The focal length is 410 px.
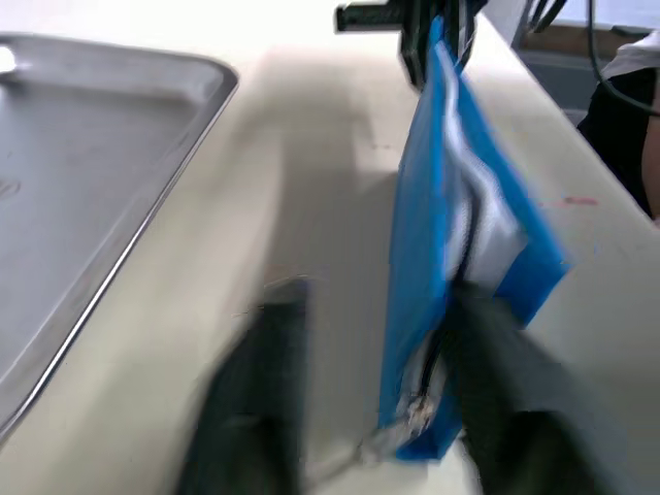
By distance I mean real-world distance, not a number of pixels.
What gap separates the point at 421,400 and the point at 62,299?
0.143 m

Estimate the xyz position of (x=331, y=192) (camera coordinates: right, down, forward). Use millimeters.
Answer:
(0, -30, 227)

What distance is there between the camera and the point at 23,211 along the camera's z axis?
0.191m

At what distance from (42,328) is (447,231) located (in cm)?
15.0

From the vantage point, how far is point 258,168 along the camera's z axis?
0.241 m

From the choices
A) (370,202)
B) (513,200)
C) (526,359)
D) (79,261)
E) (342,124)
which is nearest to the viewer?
(526,359)

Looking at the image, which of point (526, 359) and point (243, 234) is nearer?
point (526, 359)

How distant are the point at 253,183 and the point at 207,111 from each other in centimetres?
6.1

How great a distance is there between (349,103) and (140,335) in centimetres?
23.1

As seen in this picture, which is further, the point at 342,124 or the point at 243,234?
the point at 342,124

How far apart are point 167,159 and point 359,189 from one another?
0.108 m

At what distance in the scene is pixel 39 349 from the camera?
143 mm

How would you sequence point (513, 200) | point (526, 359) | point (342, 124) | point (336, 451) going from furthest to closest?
point (342, 124), point (336, 451), point (513, 200), point (526, 359)

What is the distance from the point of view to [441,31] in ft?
0.587

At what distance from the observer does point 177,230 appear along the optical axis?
0.198m

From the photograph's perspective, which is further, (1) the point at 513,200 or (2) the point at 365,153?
(2) the point at 365,153

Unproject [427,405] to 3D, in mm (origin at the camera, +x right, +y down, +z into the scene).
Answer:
(23, 38, 97)

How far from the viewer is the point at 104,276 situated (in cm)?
17.0

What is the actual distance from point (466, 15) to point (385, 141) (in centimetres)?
9.7

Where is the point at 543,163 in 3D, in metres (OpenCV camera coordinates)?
(0.144, -0.056, 0.274)

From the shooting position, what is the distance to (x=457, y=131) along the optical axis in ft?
0.375

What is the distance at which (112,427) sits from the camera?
0.129 meters

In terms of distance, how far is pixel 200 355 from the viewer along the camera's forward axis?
150mm
